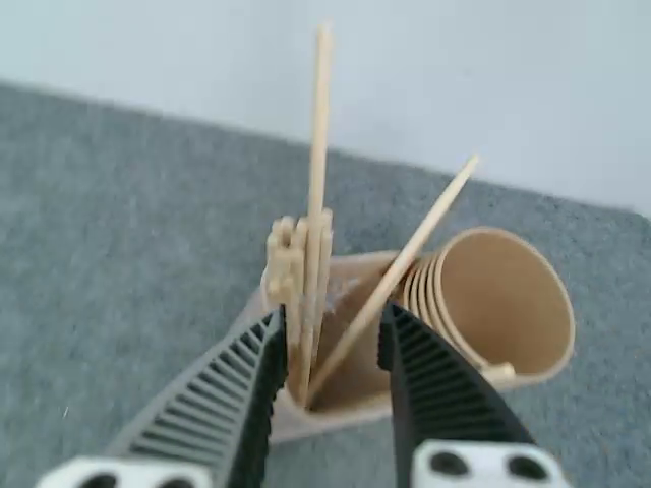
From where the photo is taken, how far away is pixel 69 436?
28.0 centimetres

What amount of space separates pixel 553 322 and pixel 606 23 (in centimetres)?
29.1

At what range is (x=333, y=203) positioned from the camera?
0.450 metres

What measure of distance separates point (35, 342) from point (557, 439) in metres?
0.439

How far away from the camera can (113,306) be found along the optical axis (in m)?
0.324

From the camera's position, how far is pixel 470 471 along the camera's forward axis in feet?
0.228

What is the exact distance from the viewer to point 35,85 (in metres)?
0.381

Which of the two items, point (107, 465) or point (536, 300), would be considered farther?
point (536, 300)

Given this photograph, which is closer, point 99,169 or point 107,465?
point 107,465

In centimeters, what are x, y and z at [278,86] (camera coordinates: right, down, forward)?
(-4.0, -14.1, 41.0)

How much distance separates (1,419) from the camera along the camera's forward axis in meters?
0.270

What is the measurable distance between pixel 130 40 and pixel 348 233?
241 mm

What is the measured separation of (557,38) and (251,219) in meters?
0.302

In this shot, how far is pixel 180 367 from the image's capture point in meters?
0.323

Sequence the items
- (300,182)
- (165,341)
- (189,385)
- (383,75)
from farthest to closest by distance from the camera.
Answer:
(300,182)
(383,75)
(165,341)
(189,385)

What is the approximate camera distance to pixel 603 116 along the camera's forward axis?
0.477 metres

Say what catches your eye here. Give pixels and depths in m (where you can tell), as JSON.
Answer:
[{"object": "standing chopsticks", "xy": [318, 154]}, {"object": "cups", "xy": [505, 304], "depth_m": 0.257}]

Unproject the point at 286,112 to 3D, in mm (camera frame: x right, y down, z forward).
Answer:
(-36, -126, 438)
